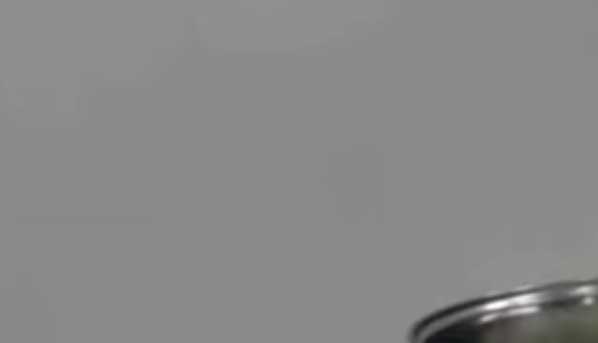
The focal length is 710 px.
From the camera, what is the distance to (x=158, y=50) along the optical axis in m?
0.682

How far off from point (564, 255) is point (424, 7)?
0.864 feet

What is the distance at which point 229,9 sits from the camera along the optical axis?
0.687 m

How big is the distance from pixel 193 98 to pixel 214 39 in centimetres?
5.8

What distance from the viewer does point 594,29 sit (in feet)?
2.338

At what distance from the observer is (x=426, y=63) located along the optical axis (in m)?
0.701

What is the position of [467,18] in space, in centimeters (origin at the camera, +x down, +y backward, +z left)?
(-13.7, -70.4, -14.7)

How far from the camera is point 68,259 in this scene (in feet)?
2.212

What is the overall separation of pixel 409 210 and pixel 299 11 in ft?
0.697

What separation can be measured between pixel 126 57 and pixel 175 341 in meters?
0.282

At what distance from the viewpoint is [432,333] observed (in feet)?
1.510

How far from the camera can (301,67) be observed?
0.692 m

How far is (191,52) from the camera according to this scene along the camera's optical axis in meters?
0.685

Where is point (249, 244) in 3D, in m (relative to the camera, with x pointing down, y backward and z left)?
(0.071, -0.688, 0.050)

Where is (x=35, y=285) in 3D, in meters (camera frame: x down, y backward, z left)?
(0.113, -0.671, 0.263)

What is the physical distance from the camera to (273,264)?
689 mm

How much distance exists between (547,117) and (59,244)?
1.554 ft

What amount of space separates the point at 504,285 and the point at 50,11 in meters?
0.505
